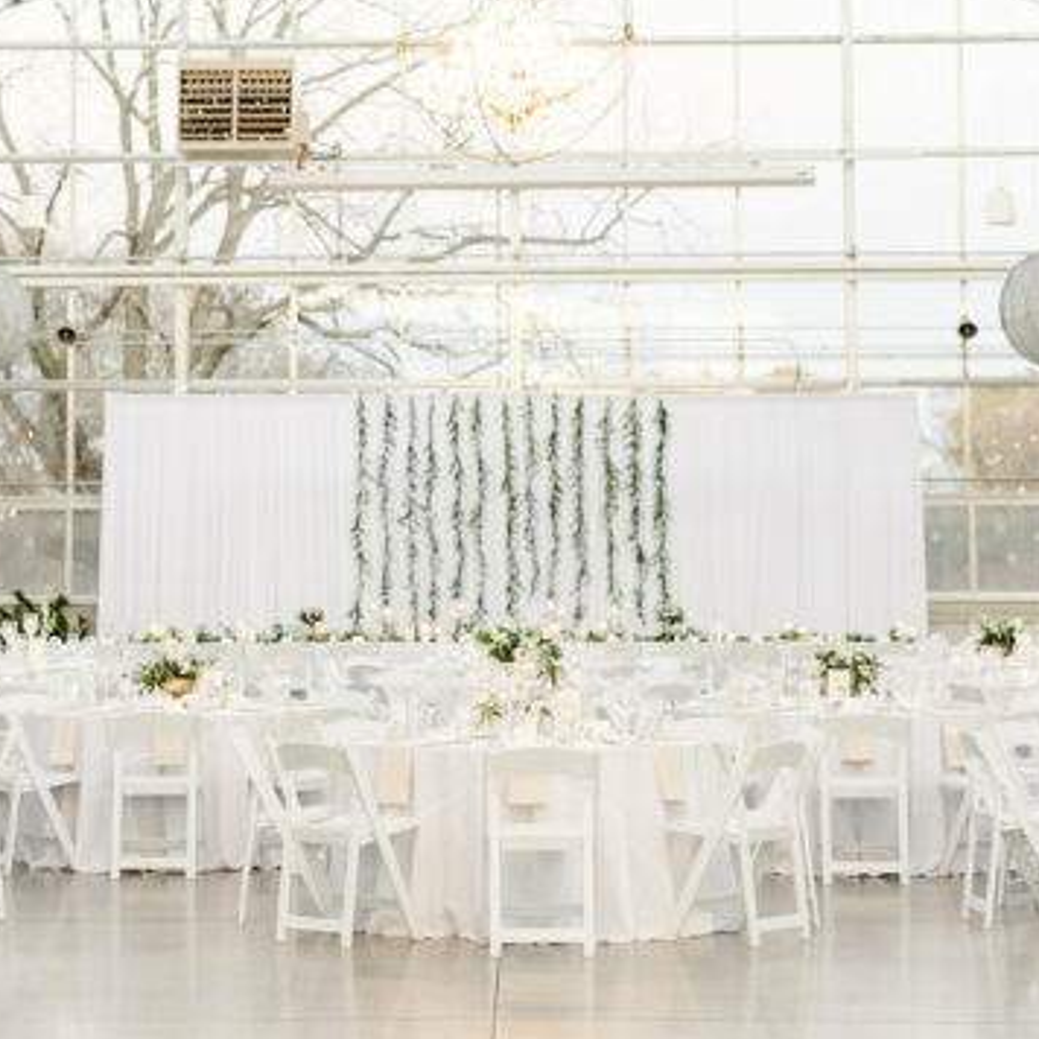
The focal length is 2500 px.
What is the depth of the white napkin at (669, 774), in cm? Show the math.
Edges: (667, 742), (672, 806)
Real size ~ 25.1 cm
Size in the image = sqrt((672 - 667)**2 + (806 - 742)**2) = 64 px
Depth = focal length * real size / size in the image = 2500 * 25.1 / 64 = 980.5 cm
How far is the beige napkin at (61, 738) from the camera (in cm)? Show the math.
Edges: (68, 710), (63, 773)
Real size ~ 29.8 cm
Size in the image = sqrt((68 - 63)**2 + (773 - 710)**2) = 63 px
Depth = focal length * real size / size in the image = 2500 * 29.8 / 63 = 1182.5 cm
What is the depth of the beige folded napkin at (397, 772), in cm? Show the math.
Edges: (397, 743), (394, 809)
Real size ~ 25.6 cm
Size in the image = sqrt((397 - 394)**2 + (809 - 743)**2) = 66 px
Depth = focal length * real size / size in the image = 2500 * 25.6 / 66 = 969.7 cm
